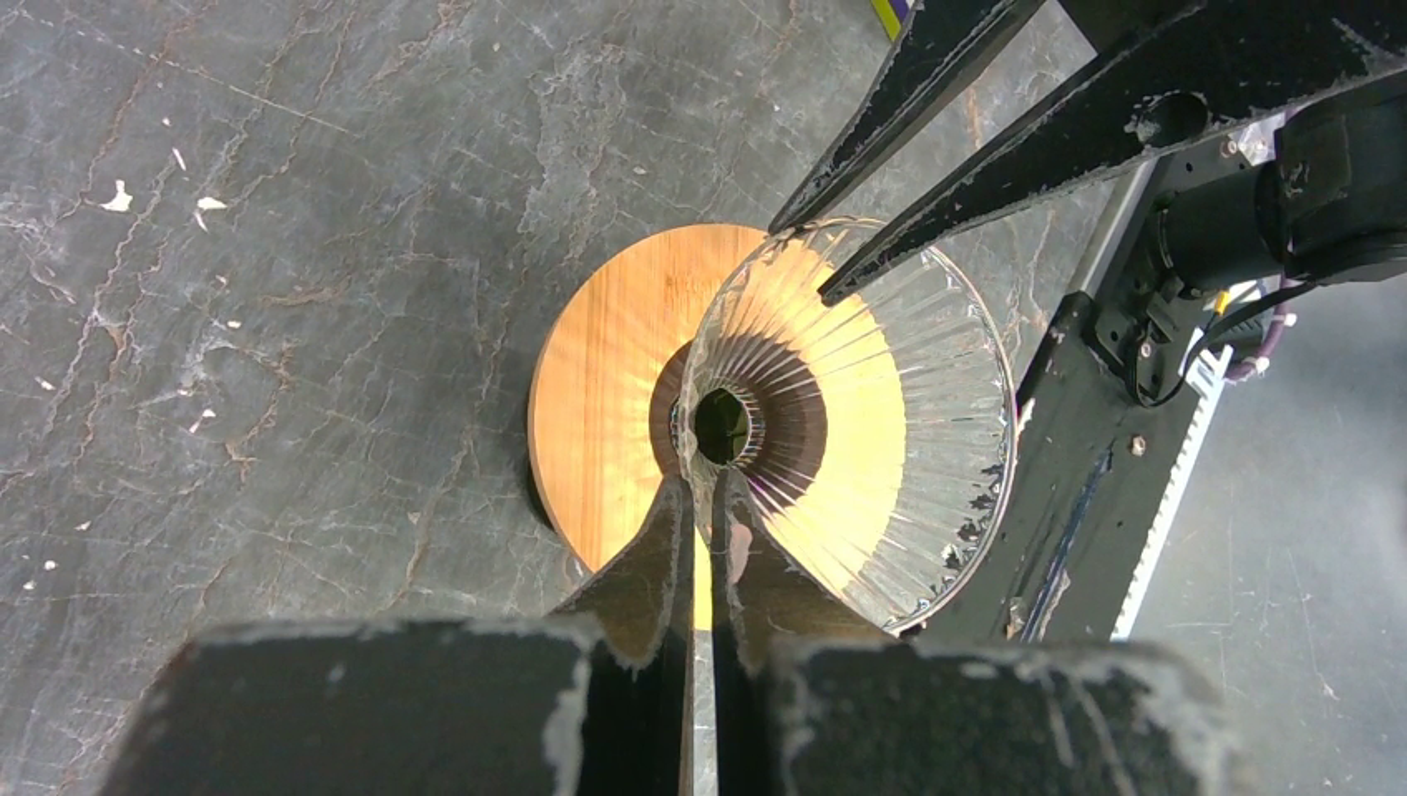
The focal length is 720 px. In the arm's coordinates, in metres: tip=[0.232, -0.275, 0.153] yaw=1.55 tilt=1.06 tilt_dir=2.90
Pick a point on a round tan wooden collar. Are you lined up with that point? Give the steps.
Round tan wooden collar: at (606, 398)
Going straight down, the gripper lands at: (638, 492)
Gap right in the image ≈ -0.010 m
Gap up in the image ≈ 0.026 m
Image right, in the arm's axes = (cos(yaw), sin(yaw)) = (cos(1.55), sin(1.55)) = (0.021, 1.000)
Image up, in the arm's axes = (-sin(yaw), cos(yaw)) = (-1.000, 0.021)
Move = gap right * image right + gap up * image up = -0.010 * (0.021, 1.000) + 0.026 * (-1.000, 0.021) = (-0.026, -0.009) m
Target = tip + move = (0.232, -0.275) + (-0.026, -0.009) = (0.206, -0.284) m
Distance to move = sqrt((-0.026)^2 + (-0.009)^2) = 0.028 m
Lined up (within 0.02 m)? 0.028 >= 0.02, so no
